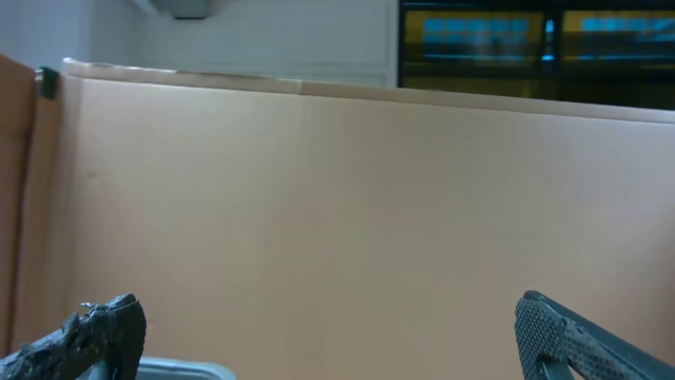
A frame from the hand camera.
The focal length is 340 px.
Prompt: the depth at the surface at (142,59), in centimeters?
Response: About 271.8 cm from the camera.

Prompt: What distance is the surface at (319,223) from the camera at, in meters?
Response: It's roughly 0.737 m from the lens.

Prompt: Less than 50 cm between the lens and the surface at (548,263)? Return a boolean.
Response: False

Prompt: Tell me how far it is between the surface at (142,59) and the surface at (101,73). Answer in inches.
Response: It's about 93.3 in.

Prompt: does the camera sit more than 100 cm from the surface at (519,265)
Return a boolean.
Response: False

